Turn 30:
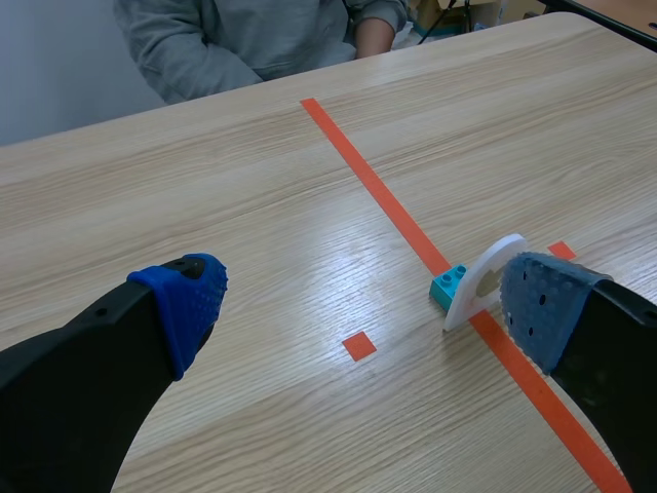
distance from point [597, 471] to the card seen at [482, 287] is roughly 13.9 cm
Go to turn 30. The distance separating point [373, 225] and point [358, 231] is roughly 1.6 cm.
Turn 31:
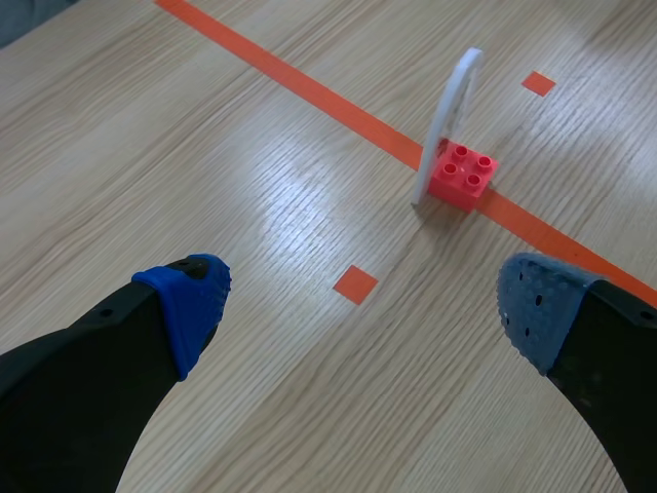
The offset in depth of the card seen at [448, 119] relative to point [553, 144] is -6.8 cm.
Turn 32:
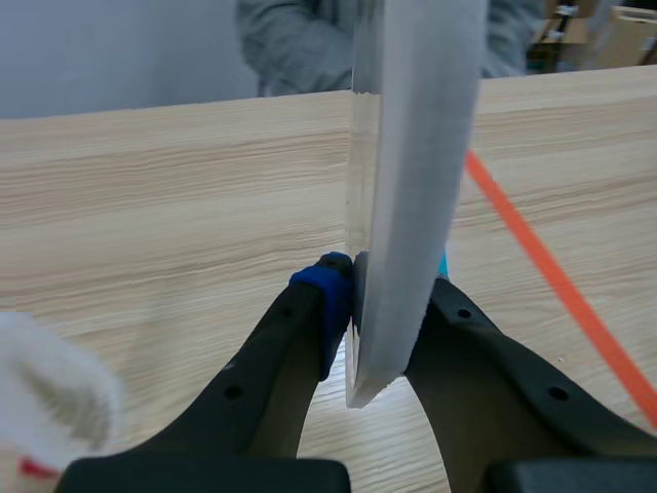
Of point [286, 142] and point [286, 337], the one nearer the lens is point [286, 337].
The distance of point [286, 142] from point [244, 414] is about 36.6 cm.
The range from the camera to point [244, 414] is 6.6 cm.
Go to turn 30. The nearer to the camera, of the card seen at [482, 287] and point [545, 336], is point [545, 336].
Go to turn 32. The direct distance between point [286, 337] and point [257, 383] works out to 1.6 cm.
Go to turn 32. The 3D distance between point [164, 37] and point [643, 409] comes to 82.7 cm.
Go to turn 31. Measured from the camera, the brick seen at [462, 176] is 24.9 cm away.
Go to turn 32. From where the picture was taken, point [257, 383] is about 7.3 cm away.
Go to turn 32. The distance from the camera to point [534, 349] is 28.0 cm.
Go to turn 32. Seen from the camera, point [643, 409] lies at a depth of 25.8 cm.
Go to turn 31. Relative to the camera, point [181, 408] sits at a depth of 22.6 cm.
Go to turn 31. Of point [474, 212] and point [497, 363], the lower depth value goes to point [497, 363].
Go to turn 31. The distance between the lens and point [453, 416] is 21.3 cm.
